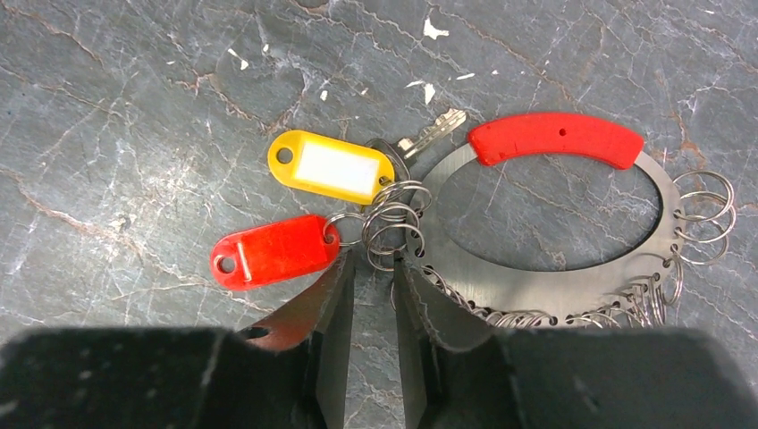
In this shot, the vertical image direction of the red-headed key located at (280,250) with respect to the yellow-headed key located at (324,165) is down.
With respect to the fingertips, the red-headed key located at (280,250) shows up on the left side of the frame.
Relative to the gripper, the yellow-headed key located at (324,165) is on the left.
